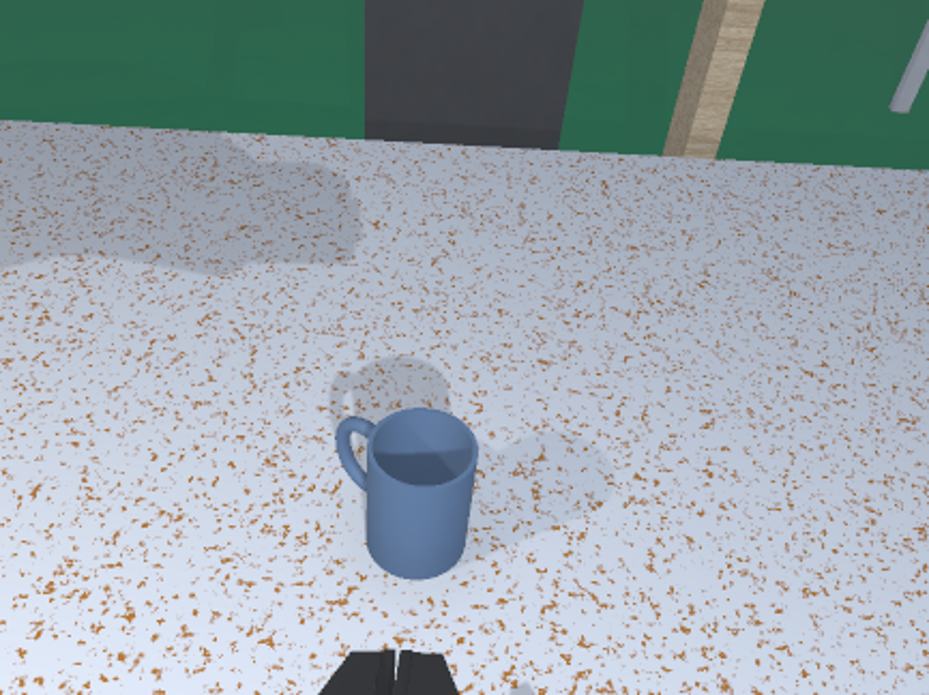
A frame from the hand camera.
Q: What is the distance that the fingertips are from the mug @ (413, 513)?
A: The gap between the jaw tips and the mug @ (413, 513) is about 35.7 centimetres.
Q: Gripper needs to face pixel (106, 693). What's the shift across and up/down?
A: In its own frame, the gripper should go toward pixel (106, 693) by 18.9 centimetres to the left and 18.6 centimetres down.
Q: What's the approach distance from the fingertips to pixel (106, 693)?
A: The approach-axis offset between the TCP and pixel (106, 693) is 29.9 centimetres.
